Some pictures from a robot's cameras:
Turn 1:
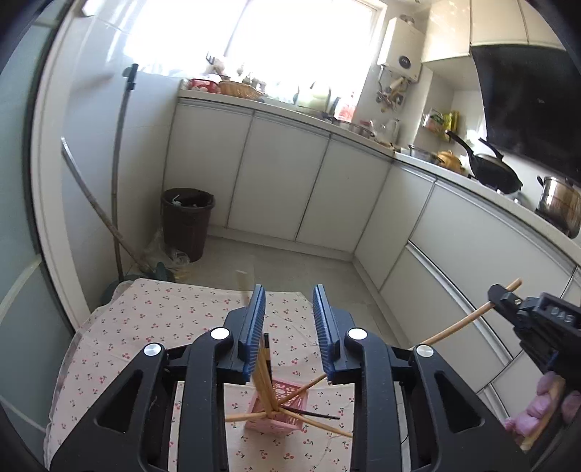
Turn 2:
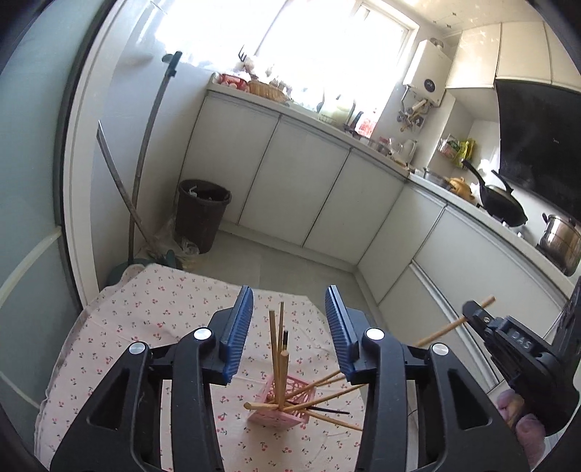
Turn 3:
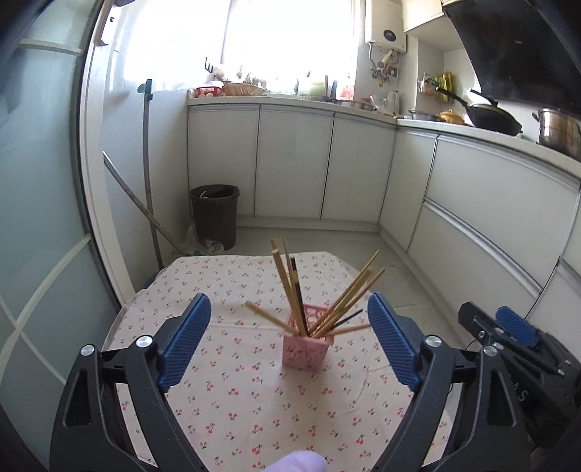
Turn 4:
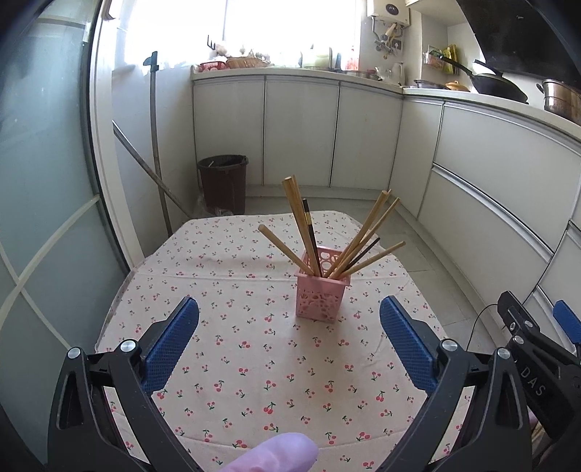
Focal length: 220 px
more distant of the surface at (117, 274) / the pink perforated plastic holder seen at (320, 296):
The surface at (117, 274).
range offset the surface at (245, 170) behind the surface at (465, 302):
36.7cm.
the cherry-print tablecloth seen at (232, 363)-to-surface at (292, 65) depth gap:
106.5cm.
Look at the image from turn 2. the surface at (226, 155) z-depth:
105.6cm.
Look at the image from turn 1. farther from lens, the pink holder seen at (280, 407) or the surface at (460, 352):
The surface at (460, 352).
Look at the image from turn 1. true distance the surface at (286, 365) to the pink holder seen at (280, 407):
15.4cm.
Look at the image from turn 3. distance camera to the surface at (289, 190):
126.8cm.
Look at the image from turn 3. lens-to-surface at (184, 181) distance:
111.0cm.
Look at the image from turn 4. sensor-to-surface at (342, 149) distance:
120.4cm.
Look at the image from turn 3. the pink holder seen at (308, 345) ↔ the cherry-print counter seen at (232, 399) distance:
15.2cm.
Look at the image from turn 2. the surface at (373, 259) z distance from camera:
128.1cm.
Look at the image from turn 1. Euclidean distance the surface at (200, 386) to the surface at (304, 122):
113.2cm.
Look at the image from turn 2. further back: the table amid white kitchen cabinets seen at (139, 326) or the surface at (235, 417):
The table amid white kitchen cabinets seen at (139, 326).
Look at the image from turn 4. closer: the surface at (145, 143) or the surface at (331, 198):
The surface at (145, 143).
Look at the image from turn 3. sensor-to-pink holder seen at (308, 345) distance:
29.9cm.
